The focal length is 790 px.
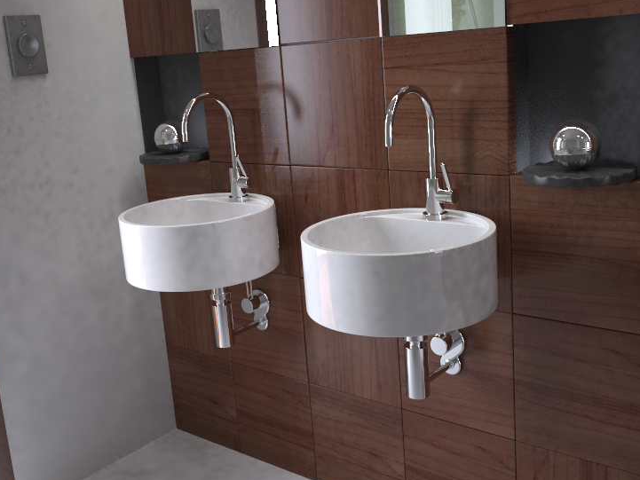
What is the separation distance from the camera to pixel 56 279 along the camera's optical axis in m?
2.31

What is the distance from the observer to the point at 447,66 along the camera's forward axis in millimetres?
1760

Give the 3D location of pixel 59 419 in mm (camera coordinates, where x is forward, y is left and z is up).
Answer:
(2367, 787, -543)

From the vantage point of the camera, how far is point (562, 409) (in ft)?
5.88

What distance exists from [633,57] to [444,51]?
0.39m

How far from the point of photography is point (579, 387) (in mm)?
1753

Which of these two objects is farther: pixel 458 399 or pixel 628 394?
pixel 458 399

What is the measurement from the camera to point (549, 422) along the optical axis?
182 centimetres

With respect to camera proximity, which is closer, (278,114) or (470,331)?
(470,331)

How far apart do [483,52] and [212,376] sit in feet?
4.55

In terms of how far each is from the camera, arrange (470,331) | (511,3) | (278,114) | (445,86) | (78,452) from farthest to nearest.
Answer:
(78,452), (278,114), (470,331), (445,86), (511,3)

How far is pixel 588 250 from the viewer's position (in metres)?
1.66

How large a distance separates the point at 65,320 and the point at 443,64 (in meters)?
1.35

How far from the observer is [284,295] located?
7.39 feet

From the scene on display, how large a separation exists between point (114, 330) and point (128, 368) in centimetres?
14

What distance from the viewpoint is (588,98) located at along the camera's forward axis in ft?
5.58

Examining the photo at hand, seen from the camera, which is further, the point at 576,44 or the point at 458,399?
the point at 458,399

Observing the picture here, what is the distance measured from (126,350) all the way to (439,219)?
4.06 ft

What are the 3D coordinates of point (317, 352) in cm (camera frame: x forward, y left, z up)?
(223, 1, -32)

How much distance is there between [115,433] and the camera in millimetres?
2539

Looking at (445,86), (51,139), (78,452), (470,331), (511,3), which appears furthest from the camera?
(78,452)

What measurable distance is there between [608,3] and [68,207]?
157 cm

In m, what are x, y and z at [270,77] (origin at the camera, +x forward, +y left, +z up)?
(2.09, 0.13, 0.43)
